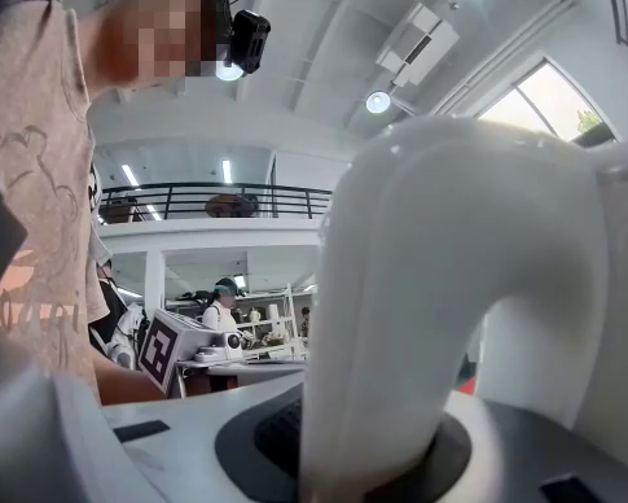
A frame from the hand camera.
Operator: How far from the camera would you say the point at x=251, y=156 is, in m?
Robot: 4.08
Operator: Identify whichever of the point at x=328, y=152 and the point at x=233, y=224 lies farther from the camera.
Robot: point at x=328, y=152
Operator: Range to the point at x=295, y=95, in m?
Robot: 3.57
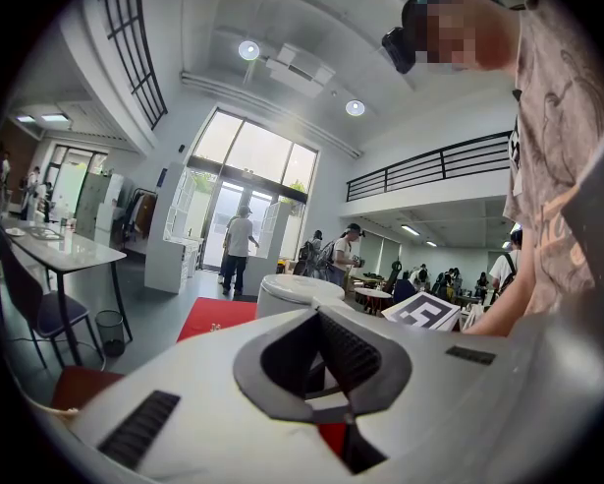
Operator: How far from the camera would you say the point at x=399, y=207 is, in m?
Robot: 2.65
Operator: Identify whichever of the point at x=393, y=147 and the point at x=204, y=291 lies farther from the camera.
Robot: point at x=393, y=147
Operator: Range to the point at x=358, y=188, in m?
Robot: 3.88
